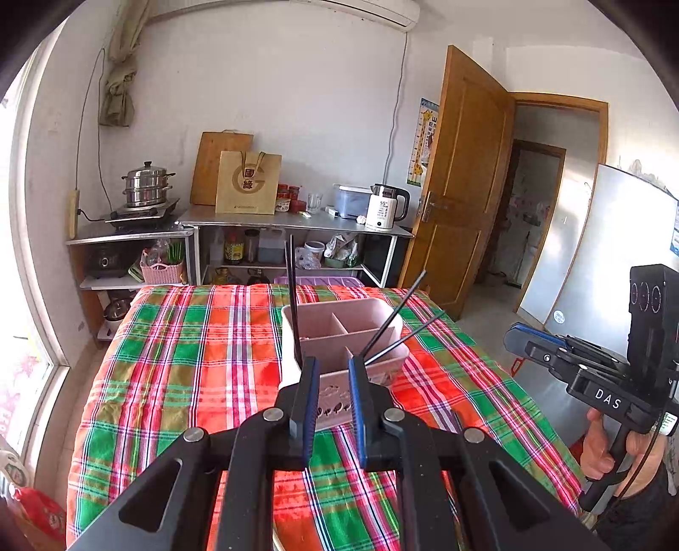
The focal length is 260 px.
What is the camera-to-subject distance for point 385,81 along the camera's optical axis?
1.269 m

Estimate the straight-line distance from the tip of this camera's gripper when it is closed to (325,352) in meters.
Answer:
0.185

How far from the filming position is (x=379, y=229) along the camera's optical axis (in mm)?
1300

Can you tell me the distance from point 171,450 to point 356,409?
6.3 cm

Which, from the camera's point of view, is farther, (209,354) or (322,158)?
(322,158)

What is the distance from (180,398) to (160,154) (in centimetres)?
149.9

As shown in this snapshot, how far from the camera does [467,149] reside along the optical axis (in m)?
1.255

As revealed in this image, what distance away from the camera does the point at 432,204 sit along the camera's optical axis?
4.336ft

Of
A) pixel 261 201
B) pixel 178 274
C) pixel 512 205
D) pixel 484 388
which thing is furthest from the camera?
pixel 512 205

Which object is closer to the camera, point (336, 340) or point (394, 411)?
point (394, 411)

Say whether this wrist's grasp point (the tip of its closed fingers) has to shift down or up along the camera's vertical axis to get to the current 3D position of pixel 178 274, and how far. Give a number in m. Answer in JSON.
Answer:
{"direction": "up", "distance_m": 0.138}

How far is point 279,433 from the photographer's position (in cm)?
7.4

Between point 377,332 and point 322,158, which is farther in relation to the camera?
point 322,158

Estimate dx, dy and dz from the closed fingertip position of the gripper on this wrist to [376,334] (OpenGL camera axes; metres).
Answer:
(0.050, -0.013, -0.196)

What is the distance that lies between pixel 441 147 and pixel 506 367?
5.346 feet

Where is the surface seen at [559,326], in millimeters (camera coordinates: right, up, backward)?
(919, -124, -781)

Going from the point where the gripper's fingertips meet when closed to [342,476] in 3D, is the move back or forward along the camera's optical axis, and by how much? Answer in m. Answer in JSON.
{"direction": "forward", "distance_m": 0.128}

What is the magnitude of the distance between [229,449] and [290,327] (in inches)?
8.56

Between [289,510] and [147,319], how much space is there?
43.4 cm

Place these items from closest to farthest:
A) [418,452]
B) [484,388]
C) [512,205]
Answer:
1. [418,452]
2. [484,388]
3. [512,205]

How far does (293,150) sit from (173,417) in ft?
4.985

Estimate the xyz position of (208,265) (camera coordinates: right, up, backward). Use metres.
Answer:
(-0.740, 0.179, -1.373)

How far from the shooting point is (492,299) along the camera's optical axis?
2.778m

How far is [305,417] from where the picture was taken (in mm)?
80

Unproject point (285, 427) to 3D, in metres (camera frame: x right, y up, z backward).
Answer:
(-0.017, -0.043, -0.076)

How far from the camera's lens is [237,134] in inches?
47.01

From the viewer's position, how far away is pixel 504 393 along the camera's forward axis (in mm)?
405
